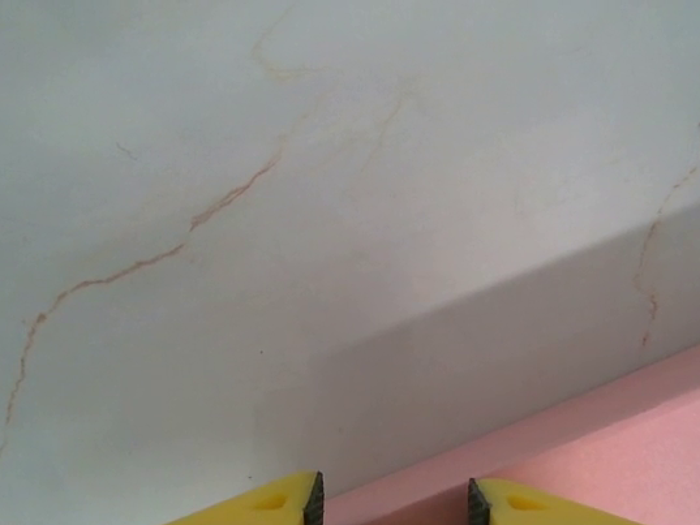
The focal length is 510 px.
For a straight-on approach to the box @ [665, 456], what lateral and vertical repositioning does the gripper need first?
5.1 cm right and 0.5 cm up
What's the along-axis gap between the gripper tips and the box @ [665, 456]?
0.7 cm
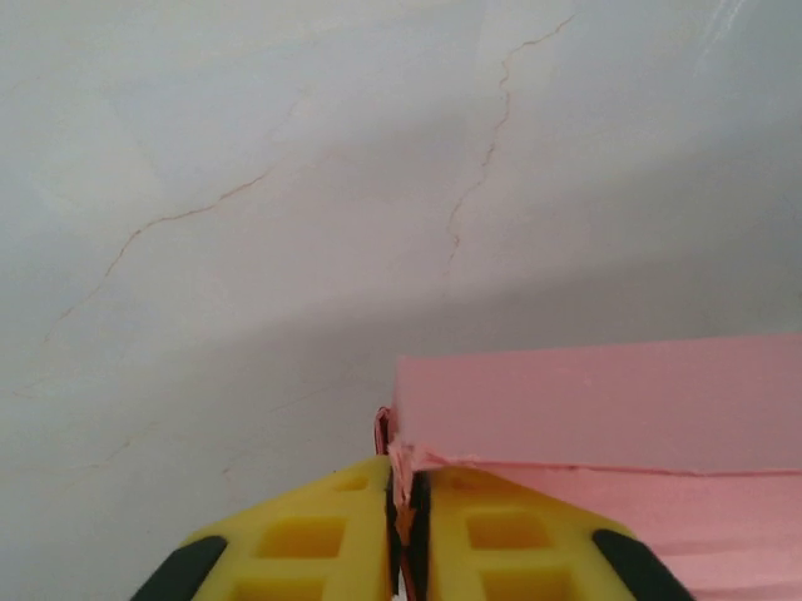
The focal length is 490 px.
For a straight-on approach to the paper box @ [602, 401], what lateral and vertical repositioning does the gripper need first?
3.5 cm right and 1.6 cm up
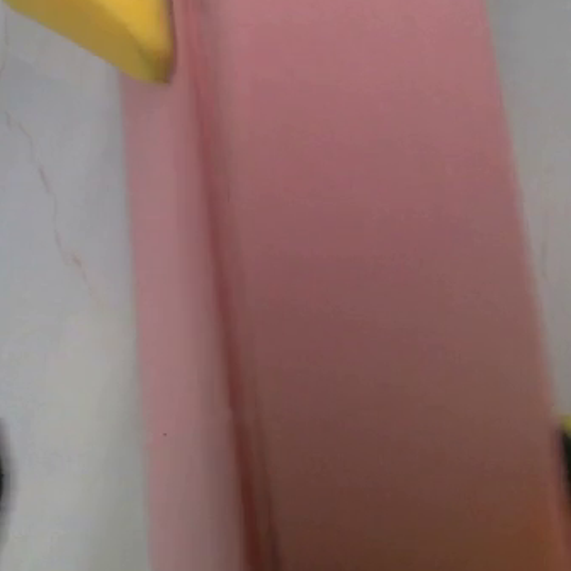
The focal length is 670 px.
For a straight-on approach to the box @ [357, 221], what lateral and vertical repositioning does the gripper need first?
1.1 cm right and 3.4 cm up
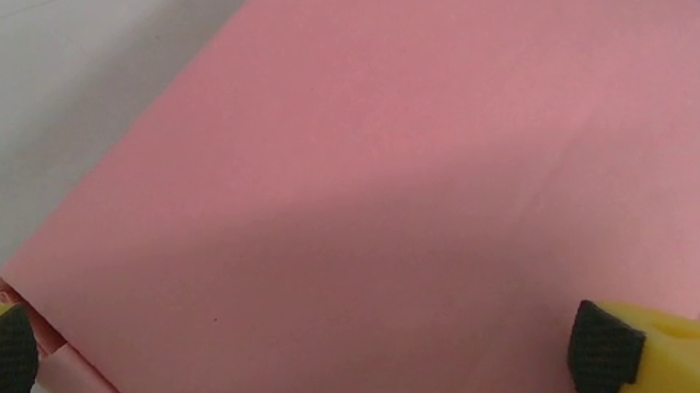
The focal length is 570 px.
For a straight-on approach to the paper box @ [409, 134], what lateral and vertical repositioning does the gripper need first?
2.0 cm right and 2.2 cm up
